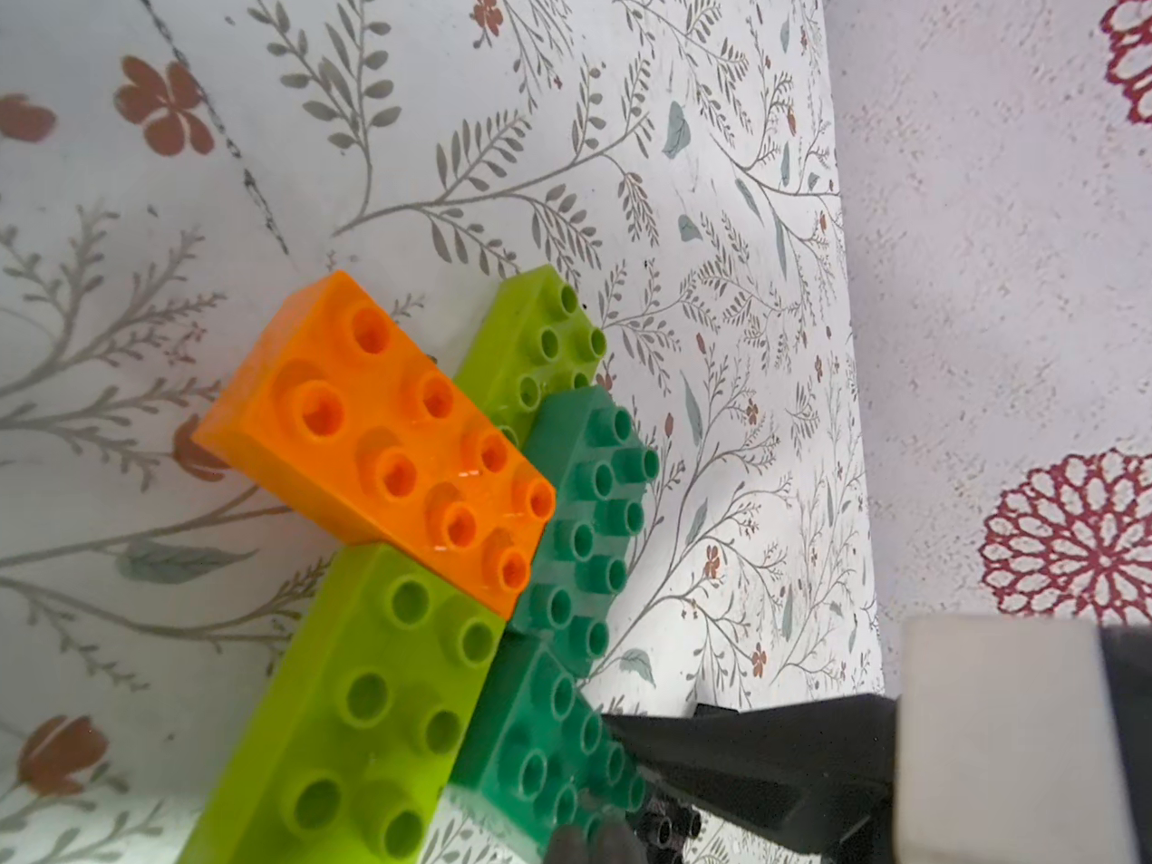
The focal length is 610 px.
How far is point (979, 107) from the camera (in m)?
0.472
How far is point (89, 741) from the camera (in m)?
0.099
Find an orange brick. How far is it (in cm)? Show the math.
Pixel: (341, 419)
Edges: (341, 539), (451, 381)
Size in the image = √((451 − 341)² + (539 − 381)²) = 193 px
Real size ≈ 3.4 cm
Depth = focal length × real size / size in the image = 610 × 3.4 / 193 = 10.7 cm
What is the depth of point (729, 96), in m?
0.320
